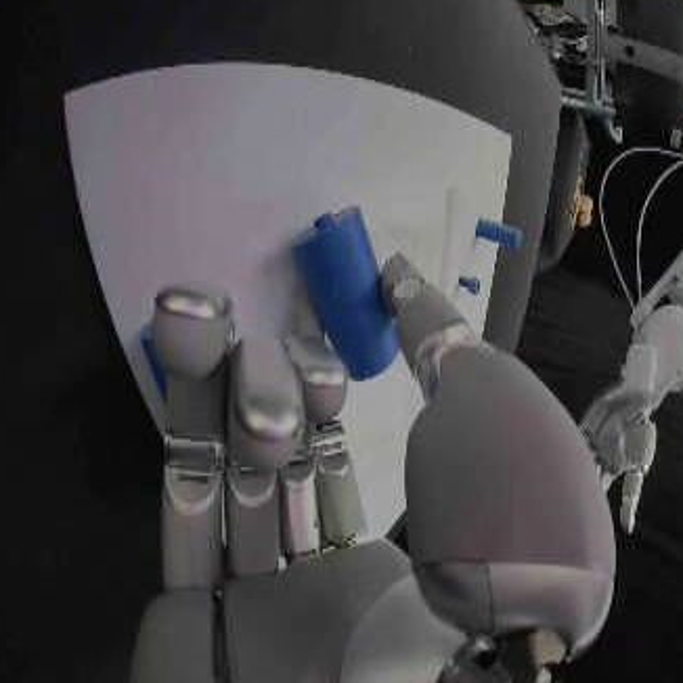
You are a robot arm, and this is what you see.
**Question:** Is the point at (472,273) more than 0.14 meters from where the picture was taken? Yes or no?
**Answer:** Yes.

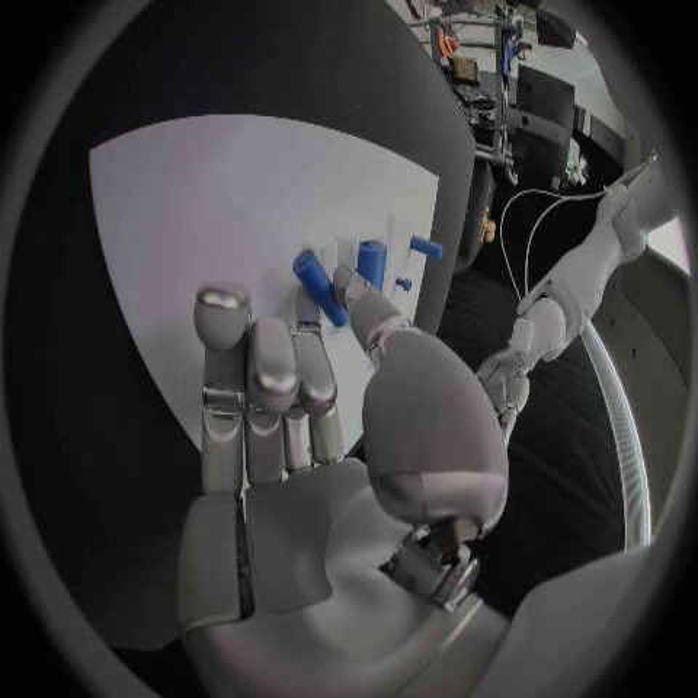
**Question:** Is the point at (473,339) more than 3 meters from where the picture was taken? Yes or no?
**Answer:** No.

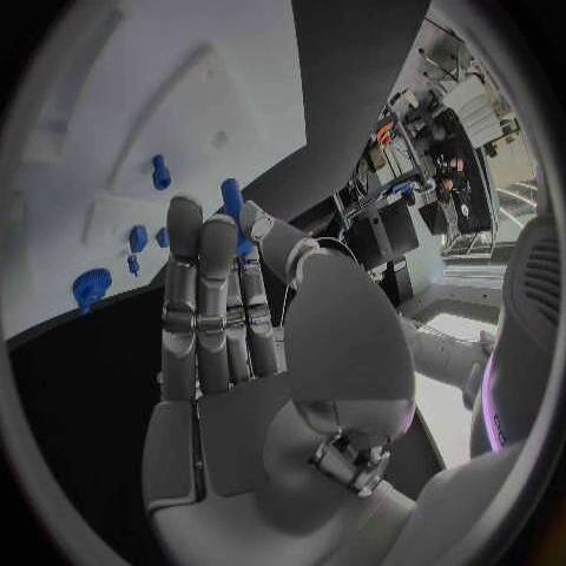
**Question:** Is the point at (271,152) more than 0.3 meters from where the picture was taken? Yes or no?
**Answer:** No.

